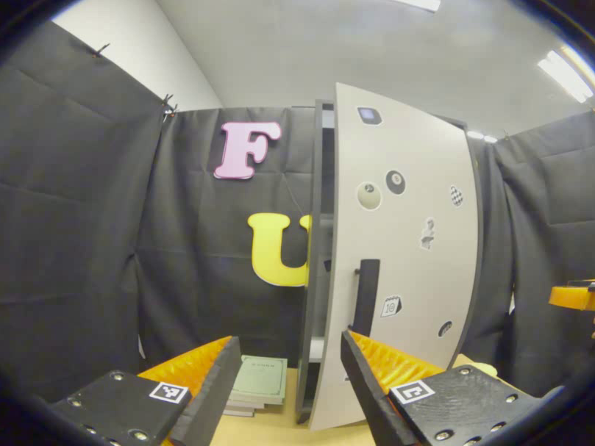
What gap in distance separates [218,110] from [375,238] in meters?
1.200

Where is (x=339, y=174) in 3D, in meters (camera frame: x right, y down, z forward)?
(0.077, -0.100, 0.416)

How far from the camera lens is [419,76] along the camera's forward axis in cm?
196.8

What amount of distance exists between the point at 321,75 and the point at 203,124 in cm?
200.1

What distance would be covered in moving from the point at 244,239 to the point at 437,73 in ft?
9.552

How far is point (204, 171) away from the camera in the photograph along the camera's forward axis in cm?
104.1

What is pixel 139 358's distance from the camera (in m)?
0.749

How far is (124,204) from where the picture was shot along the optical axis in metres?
0.849

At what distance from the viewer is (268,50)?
1.942 m

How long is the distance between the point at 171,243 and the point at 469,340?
1.459 m

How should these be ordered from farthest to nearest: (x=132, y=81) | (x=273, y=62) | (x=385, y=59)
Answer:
1. (x=273, y=62)
2. (x=385, y=59)
3. (x=132, y=81)

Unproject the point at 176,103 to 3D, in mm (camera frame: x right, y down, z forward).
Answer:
(-788, -883, 1197)

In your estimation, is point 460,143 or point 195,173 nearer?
point 460,143

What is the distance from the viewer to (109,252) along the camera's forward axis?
74.4 centimetres

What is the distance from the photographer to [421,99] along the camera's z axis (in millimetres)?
2333

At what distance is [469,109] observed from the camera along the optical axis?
2190 millimetres

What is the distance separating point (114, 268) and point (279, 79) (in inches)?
112.83

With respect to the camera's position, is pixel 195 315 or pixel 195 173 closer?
pixel 195 315

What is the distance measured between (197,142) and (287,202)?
0.612m

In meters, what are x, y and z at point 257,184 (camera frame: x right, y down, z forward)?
(-0.180, -0.201, 1.041)

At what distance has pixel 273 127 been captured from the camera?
3.633ft

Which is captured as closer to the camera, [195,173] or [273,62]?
[195,173]

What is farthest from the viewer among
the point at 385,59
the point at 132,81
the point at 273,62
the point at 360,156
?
the point at 273,62
